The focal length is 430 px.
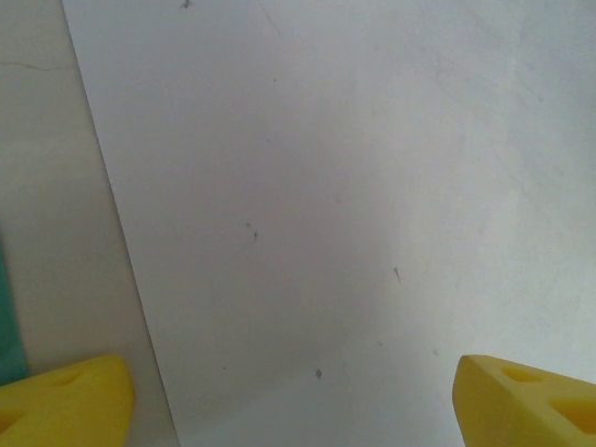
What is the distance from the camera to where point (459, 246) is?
138mm

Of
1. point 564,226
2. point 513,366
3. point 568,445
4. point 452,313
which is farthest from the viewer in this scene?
point 564,226

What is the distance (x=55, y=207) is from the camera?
0.085 metres

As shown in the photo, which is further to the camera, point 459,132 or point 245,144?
point 459,132

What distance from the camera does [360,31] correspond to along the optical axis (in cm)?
12.0

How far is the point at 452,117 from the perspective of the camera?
136mm

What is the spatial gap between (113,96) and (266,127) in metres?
0.036

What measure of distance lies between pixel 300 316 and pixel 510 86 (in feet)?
0.357

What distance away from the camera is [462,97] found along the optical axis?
0.138 meters

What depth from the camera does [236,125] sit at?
0.339ft

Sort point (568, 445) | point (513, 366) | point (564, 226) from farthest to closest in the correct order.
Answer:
point (564, 226) → point (513, 366) → point (568, 445)

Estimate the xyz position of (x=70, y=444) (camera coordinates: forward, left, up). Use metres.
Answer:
(0.070, 0.038, -0.037)

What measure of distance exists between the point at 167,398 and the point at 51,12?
0.282 feet

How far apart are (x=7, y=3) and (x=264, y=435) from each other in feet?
0.364

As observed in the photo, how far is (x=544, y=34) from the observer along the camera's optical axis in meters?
0.158

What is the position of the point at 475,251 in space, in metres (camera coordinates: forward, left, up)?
(0.141, -0.058, -0.009)

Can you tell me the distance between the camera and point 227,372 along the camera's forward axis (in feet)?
0.335

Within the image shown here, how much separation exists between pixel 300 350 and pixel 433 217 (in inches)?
2.27

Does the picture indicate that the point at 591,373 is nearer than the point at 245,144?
No

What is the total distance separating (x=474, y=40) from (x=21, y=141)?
135 mm

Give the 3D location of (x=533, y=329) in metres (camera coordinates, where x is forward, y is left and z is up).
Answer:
(0.154, -0.083, -0.038)

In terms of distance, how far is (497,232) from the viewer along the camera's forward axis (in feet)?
0.479
